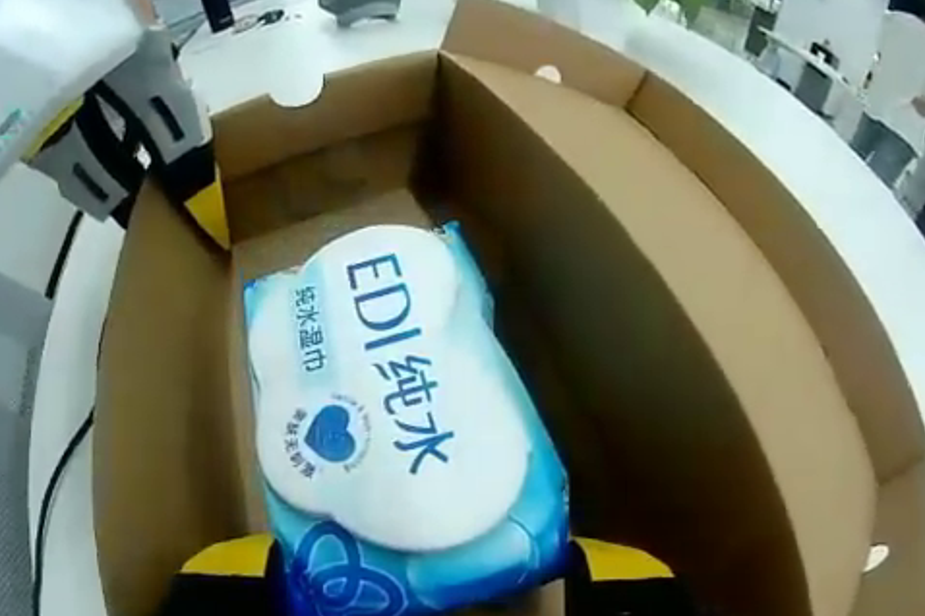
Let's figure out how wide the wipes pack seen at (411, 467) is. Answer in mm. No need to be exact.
Around 78 mm, I'd say.
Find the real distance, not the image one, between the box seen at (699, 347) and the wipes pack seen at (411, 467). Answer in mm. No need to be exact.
Roughly 77 mm in a straight line.
